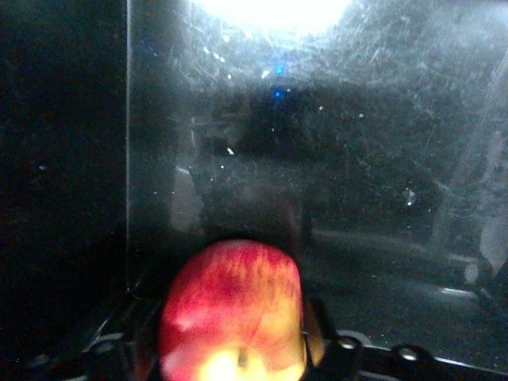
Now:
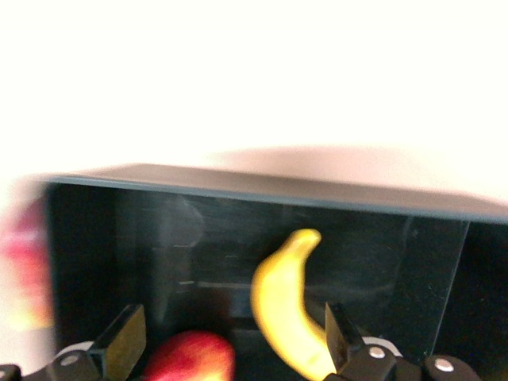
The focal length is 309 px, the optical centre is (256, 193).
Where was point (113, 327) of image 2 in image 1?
on the gripper
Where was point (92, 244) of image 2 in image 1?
[81, 29]
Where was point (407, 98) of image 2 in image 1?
out of view
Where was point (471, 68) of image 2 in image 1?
out of view
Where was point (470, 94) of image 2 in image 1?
out of view
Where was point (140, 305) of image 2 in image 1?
on the gripper
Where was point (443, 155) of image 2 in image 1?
out of view
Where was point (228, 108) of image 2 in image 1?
out of view
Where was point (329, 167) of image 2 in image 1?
out of view
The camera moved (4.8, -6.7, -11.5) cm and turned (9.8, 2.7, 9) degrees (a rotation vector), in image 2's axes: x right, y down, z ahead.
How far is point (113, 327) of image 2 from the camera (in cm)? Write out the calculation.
Match in image 1: it moves with the camera, so can't triangulate
Estimated depth ≈ 12.6 cm
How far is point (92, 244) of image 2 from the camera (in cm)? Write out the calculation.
Match in image 1: (81, 29)
Lens distortion: small
Corrected for the turn = (81, 29) rotated by (-9.8, -2.7, -9) degrees = (55, 116)
Shift in y = 116 - 244 = -128 px
Pixels from centre = 116 - 193 = -77 px
Depth = (focal length · move down - pixels from centre · move ahead) / shift = (309 · (-6.7) - (-77) · (-11.5)) / (-128) = (-2070.3 - 885.5) / (-128) = -2955.8 / (-128) = 23.1 cm
